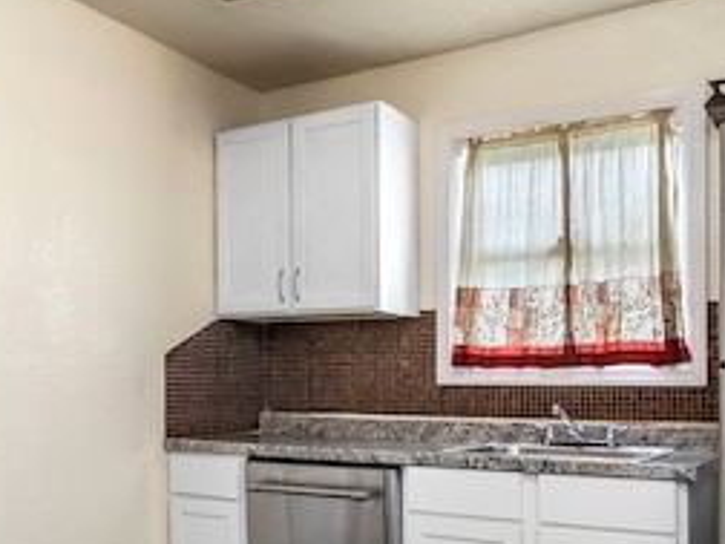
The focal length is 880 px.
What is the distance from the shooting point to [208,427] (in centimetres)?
363

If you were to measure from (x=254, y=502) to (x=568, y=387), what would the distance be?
126cm

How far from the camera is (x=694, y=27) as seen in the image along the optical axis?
323cm

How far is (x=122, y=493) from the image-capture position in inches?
124

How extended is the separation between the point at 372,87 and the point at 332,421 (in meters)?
1.43

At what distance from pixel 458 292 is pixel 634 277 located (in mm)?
692

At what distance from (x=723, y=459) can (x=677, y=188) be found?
134 cm

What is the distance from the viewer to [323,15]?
3.33m

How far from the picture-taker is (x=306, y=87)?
13.4 feet

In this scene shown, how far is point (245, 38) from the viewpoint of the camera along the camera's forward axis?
3.55 metres

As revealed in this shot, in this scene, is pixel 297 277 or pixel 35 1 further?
pixel 297 277

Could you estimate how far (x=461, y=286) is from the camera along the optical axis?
3593mm

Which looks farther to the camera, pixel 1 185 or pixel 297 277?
pixel 297 277

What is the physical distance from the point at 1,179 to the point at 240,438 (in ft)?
4.33

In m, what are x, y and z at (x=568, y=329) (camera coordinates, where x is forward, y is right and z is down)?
(3.35, 0.77, 0.23)

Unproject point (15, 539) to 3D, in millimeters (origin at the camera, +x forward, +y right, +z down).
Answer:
(2707, -1120, 863)

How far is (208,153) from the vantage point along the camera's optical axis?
382cm

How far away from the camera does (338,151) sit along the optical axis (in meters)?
3.54

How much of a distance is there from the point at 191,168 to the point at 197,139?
5.3 inches

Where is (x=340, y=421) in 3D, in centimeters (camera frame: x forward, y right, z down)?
(374, -10, 65)
